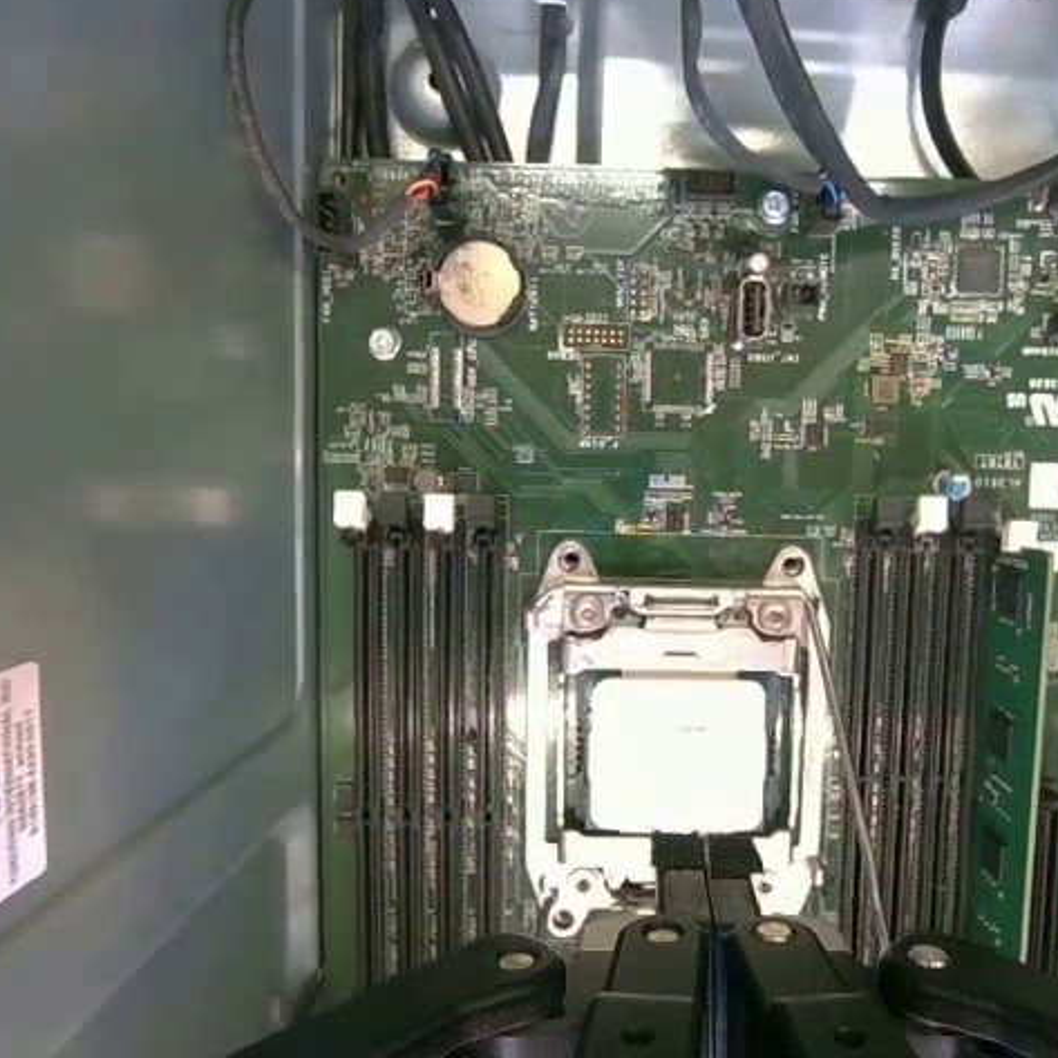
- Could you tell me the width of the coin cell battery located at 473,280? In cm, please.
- 2.0 centimeters
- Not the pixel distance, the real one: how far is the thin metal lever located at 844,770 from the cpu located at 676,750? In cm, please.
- 4.5 centimeters
